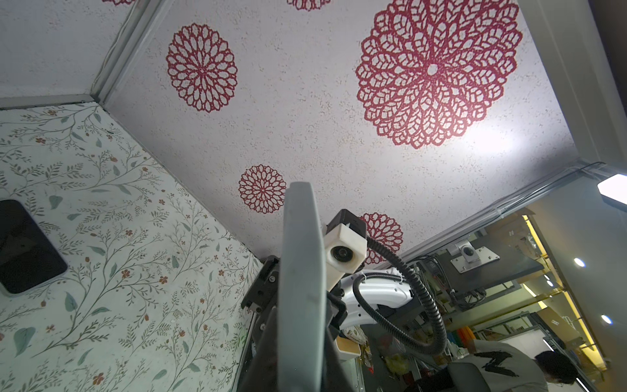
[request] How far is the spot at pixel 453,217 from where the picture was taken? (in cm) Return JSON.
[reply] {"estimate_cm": 72.6}
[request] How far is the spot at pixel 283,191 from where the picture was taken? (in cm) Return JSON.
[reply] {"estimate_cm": 75.6}
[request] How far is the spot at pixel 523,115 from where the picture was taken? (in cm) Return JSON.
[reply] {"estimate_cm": 59.0}
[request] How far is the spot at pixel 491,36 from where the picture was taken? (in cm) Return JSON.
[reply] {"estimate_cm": 53.0}
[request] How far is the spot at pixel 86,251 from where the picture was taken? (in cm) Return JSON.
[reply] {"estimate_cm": 42.2}
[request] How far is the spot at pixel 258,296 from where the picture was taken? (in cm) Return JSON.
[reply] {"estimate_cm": 24.2}
